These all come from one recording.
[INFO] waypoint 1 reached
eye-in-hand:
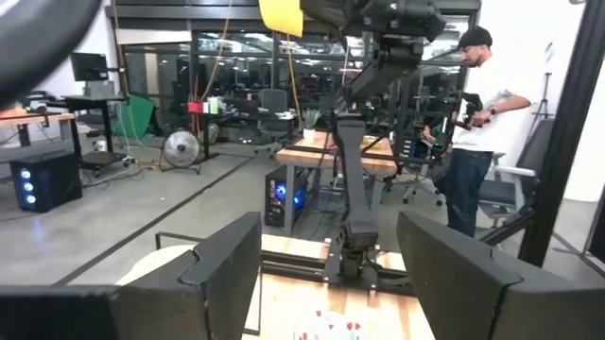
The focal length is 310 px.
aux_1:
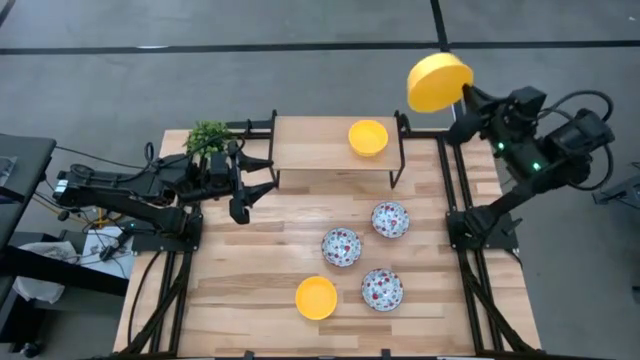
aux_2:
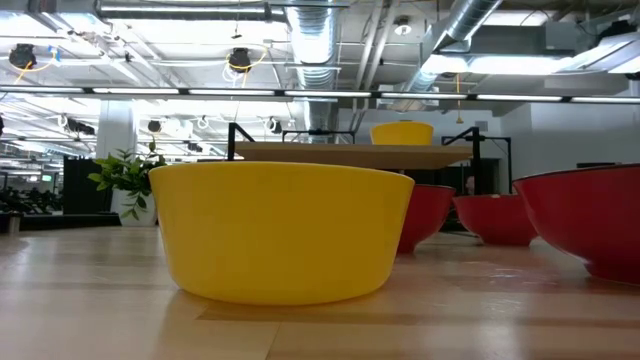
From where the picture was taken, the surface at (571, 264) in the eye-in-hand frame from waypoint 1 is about 246 cm away.
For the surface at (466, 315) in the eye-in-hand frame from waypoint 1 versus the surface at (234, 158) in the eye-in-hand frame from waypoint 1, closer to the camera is the surface at (466, 315) in the eye-in-hand frame from waypoint 1.
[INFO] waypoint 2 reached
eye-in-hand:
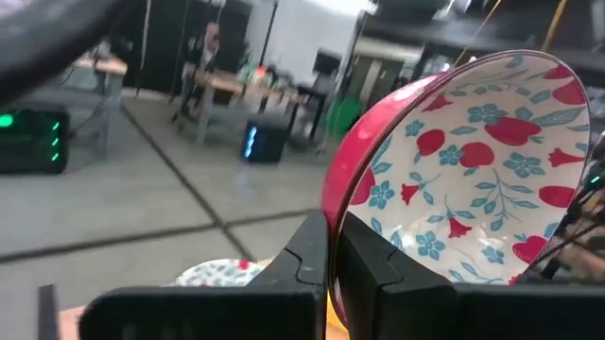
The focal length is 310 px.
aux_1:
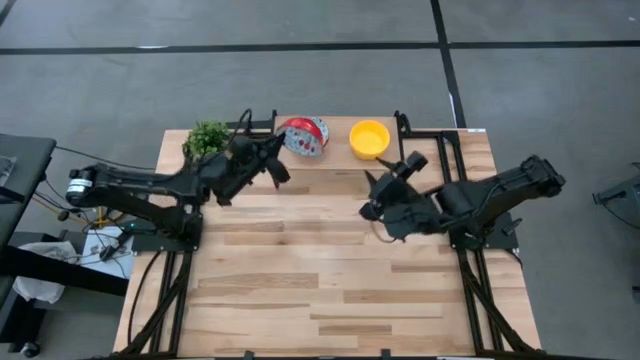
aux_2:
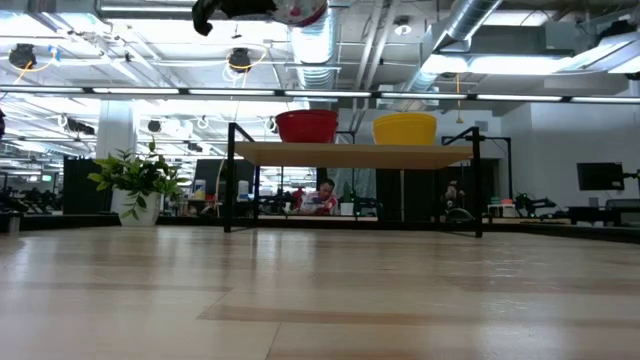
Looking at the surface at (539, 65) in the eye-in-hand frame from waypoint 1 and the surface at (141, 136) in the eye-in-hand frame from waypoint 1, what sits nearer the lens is the surface at (539, 65) in the eye-in-hand frame from waypoint 1.
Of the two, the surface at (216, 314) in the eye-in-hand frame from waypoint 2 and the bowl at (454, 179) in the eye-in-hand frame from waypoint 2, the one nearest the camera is the surface at (216, 314) in the eye-in-hand frame from waypoint 2.
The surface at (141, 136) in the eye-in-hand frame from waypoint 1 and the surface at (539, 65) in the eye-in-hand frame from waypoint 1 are 577 cm apart.
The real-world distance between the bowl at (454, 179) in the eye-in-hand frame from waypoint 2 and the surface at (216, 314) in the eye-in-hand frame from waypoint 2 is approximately 15 cm.
